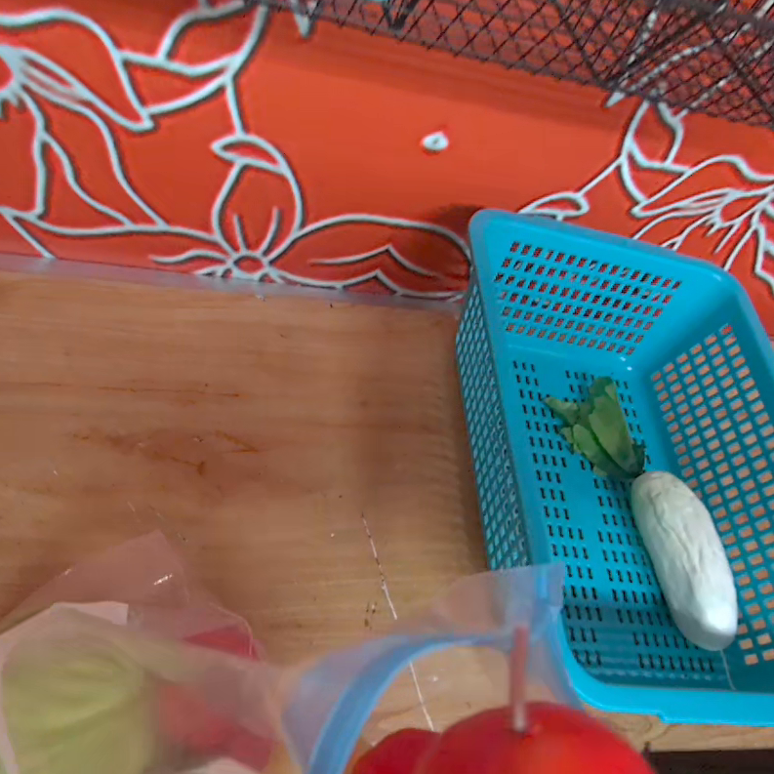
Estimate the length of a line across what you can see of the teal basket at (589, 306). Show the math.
True span ≈ 36.1 cm
Opposite edges: (526, 217), (751, 725)
Span in pixels = √((751 - 526)² + (725 - 217)²) = 556 px
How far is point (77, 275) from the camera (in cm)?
51.2
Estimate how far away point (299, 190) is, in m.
0.51
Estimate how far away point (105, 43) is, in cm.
40.4
